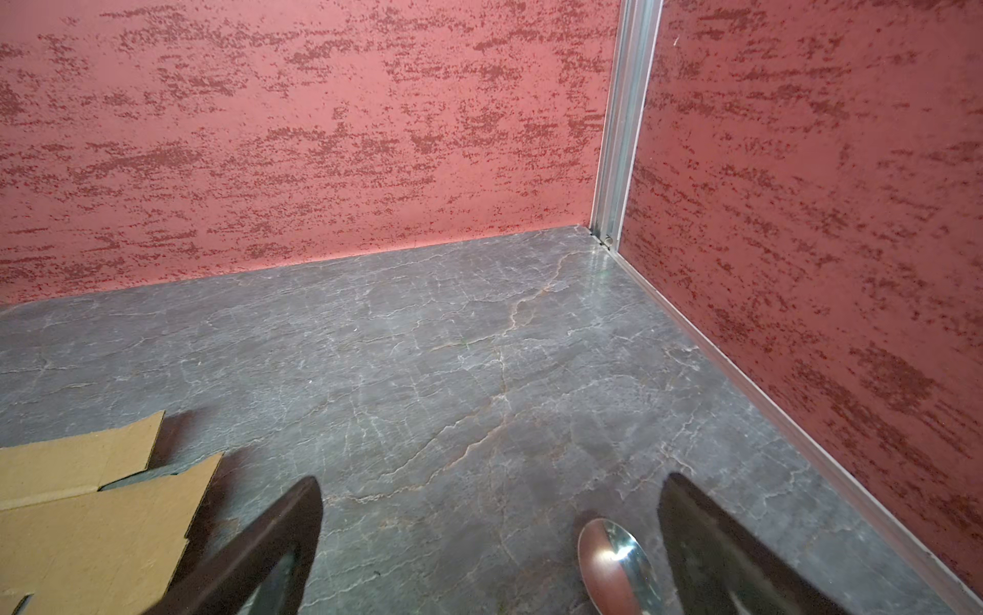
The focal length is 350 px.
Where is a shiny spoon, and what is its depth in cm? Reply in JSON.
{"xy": [618, 565], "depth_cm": 17.0}
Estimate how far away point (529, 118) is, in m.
0.426
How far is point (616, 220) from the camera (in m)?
0.495
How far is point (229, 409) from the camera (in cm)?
26.4
